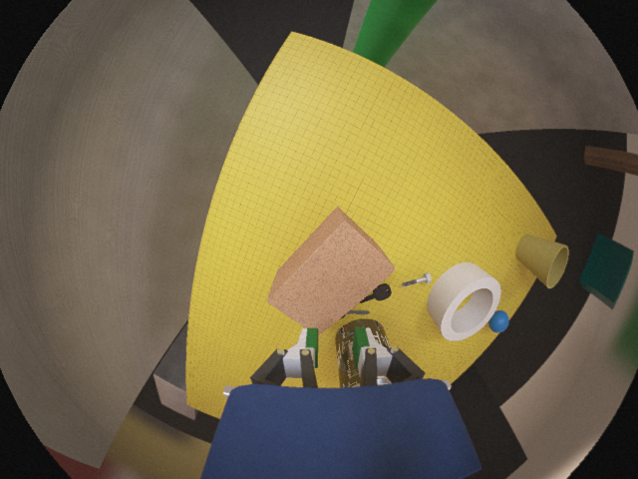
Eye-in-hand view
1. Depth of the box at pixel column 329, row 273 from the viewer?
about 183 mm
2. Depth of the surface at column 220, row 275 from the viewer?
about 258 mm
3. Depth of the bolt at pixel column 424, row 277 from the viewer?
about 252 mm
